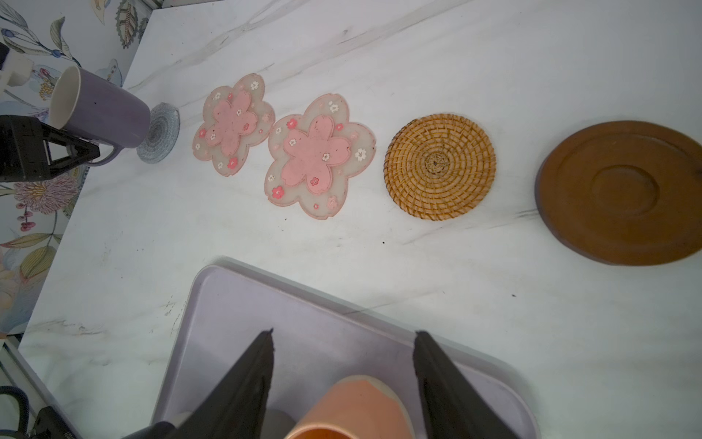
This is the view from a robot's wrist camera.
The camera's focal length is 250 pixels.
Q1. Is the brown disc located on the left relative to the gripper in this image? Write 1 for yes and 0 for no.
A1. 0

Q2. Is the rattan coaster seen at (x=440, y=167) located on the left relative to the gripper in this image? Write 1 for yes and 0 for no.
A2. 0

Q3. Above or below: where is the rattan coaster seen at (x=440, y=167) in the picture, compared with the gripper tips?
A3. above

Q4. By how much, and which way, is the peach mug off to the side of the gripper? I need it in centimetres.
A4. right 1.0cm

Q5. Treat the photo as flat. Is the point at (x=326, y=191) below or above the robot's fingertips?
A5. above

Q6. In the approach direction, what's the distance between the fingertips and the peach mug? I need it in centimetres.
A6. around 3.7cm

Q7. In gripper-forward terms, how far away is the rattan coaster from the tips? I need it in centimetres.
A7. around 18.1cm

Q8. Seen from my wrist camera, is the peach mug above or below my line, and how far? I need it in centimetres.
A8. down 10.9cm

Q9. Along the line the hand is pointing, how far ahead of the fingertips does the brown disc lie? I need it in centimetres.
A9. around 11.8cm

